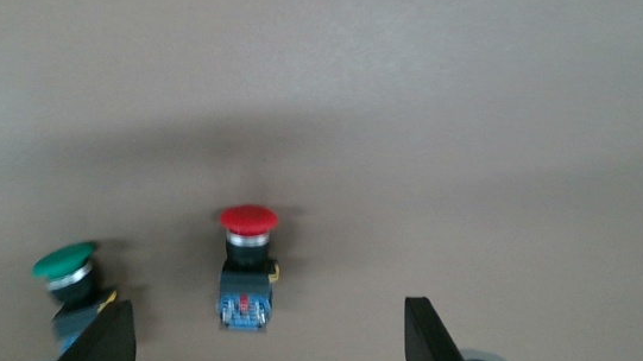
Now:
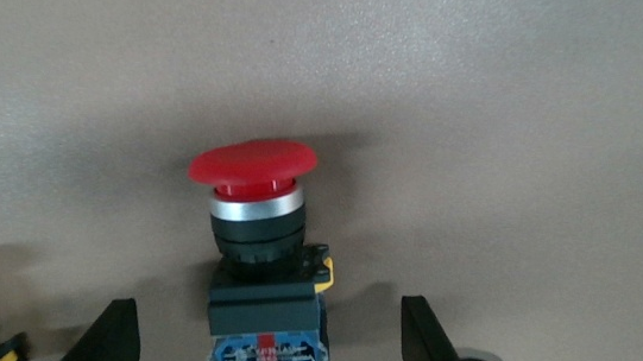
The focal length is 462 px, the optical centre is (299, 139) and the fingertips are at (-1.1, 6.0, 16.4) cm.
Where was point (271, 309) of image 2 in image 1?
[248, 286]
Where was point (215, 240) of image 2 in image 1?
[226, 249]
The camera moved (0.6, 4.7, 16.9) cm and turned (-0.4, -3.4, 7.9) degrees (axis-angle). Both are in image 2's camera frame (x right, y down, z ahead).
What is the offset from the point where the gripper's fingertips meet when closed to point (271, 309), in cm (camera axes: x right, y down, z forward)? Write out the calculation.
In image 1: (248, 286)
Lens distortion: small
Corrected for the turn = (248, 286) rotated by (0.4, 3.4, -7.9) degrees = (296, 286)
Disparity in x = 296 − 271 = 25 px
Pixels from centre = 296 − 299 = -3 px
Depth = (focal length × move right − pixels from centre × move ahead) / disparity = (462 × 0.6 − (-3) × 16.9) / 25 = (277.2 − (-50.7)) / 25 = 327.9 / 25 = 13.1 cm
Right of the camera = (x − centre x) × depth / focal length = (271 − 299) × 13.1 / 462 = -0.8 cm
Down from the camera = (y − centre y) × depth / focal length = (309 − 139) × 13.1 / 462 = 4.8 cm
From the fingertips = (right, down, depth) − fingertips = (-0.8, 4.8, 13.1) − (-1.1, 6.0, 16.4) = (0.3, -1.2, -3.3) cm
Between the fingers? maybe
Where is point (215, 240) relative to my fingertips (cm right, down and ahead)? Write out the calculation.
In image 1: (226, 249)
Lens distortion: small
Corrected for the turn = (226, 249) rotated by (0.4, 3.4, -7.9) degrees = (269, 252)
Disparity in x = 269 − 215 = 54 px
Pixels from centre = 269 − 299 = -30 px
Depth = (focal length × move right − pixels from centre × move ahead) / disparity = (462 × 0.6 − (-30) × 16.9) / 54 = (277.2 − (-507)) / 54 = 784.2 / 54 = 14.5 cm
Right of the camera = (x − centre x) × depth / focal length = (215 − 299) × 14.5 / 462 = -2.6 cm
Down from the camera = (y − centre y) × depth / focal length = (240 − 139) × 14.5 / 462 = 3.2 cm
From the fingertips = (right, down, depth) − fingertips = (-2.6, 3.2, 14.5) − (-1.1, 6.0, 16.4) = (-1.5, -2.8, -1.9) cm
Between the fingers? no
